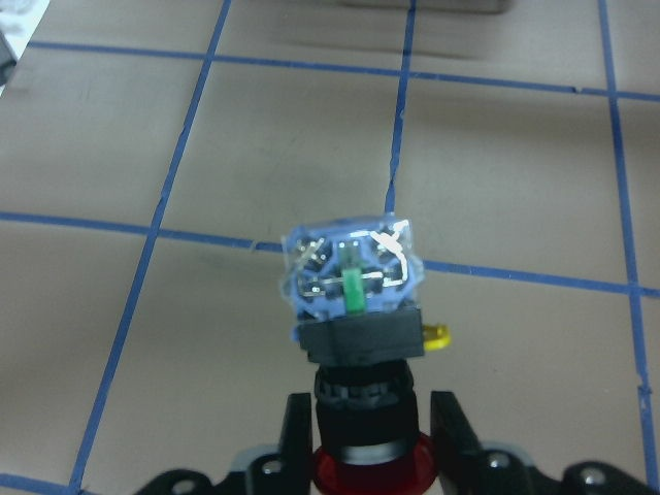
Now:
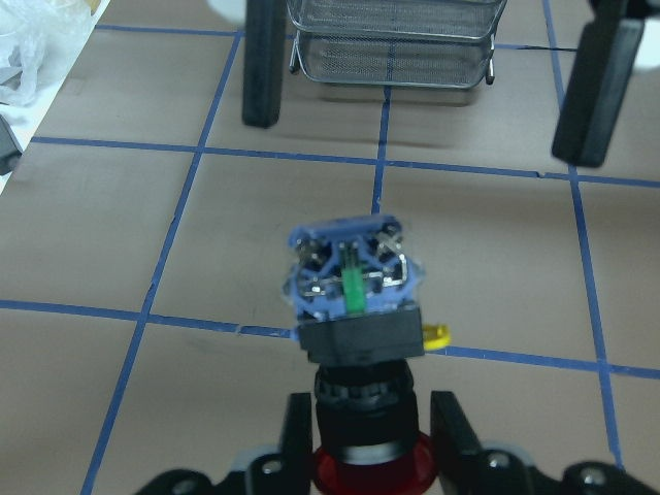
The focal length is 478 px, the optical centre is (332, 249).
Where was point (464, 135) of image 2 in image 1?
[496, 46]
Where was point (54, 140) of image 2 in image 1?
[52, 46]
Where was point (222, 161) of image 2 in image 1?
[233, 70]
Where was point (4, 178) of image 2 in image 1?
[2, 89]
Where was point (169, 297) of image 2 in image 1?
[180, 212]
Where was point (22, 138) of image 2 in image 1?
[17, 47]
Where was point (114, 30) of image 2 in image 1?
out of view
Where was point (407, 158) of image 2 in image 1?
[434, 69]
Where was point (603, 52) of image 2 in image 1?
moved
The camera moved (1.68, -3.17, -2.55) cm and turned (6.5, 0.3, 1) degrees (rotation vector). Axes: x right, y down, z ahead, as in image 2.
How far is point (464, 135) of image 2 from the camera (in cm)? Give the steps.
Same point in image 1: (496, 46)
Lens distortion: small
Corrected for the turn = (496, 46) rotated by (-6.5, -0.3, -1) degrees = (484, 105)
Disparity in y = 105 - 135 = -30 px
Pixels from centre = 105 - 249 = -144 px
Depth = (focal length * move down - pixels from centre * move ahead) / disparity = (478 * (-3.17) - (-144) * (-2.55)) / (-30) = (-1515.26 - 367.2) / (-30) = -1882.46 / (-30) = 62.7 cm
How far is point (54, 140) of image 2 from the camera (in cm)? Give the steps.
Same point in image 1: (52, 46)
Lens distortion: small
Corrected for the turn = (52, 46) rotated by (-6.5, -0.3, -1) degrees = (57, 111)
Disparity in y = 111 - 140 = -29 px
Pixels from centre = 111 - 249 = -138 px
Depth = (focal length * move down - pixels from centre * move ahead) / disparity = (478 * (-3.17) - (-138) * (-2.55)) / (-29) = (-1515.26 - 351.9) / (-29) = -1867.16 / (-29) = 64.4 cm
